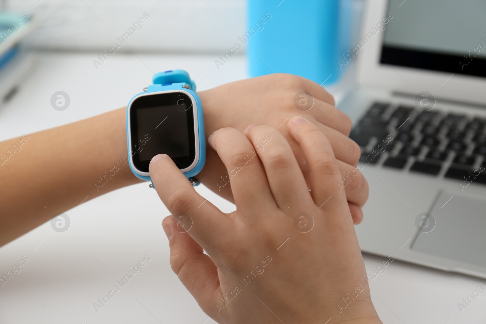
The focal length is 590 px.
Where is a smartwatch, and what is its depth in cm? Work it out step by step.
Pixel: (166, 125)
Edges: (150, 180), (171, 71)
Span in the image = √((171 - 150)² + (180 - 71)²) = 111 px
Real span ≈ 5.5 cm
Distance from the camera = focal length · real span / span in the image = 590 · 5.5 / 111 = 29.2 cm
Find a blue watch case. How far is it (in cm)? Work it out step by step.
Pixel: (168, 87)
Edges: (172, 71), (187, 178)
Span in the image = √((187 - 172)² + (178 - 71)²) = 108 px
Real span ≈ 5.4 cm
Distance from the camera = focal length · real span / span in the image = 590 · 5.4 / 108 = 29.5 cm
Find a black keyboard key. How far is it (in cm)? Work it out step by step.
Pixel: (426, 168)
Edges: (411, 166), (439, 169)
Span in the image = √((439 - 411)² + (169 - 166)²) = 28 px
Real span ≈ 1.6 cm
Distance from the camera = focal length · real span / span in the image = 590 · 1.6 / 28 = 33.7 cm
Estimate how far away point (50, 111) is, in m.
0.438
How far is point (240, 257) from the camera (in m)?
0.239
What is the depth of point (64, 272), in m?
0.297
